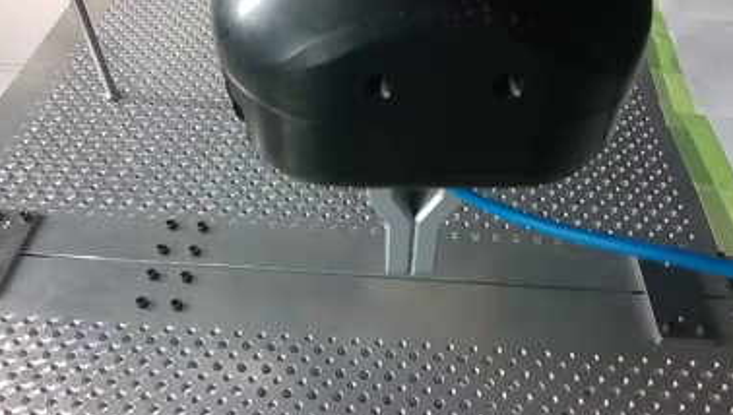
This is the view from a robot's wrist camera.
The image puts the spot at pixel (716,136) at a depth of 27 inches.
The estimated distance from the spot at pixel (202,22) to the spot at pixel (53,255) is 16 inches.
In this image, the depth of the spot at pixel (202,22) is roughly 33 inches.
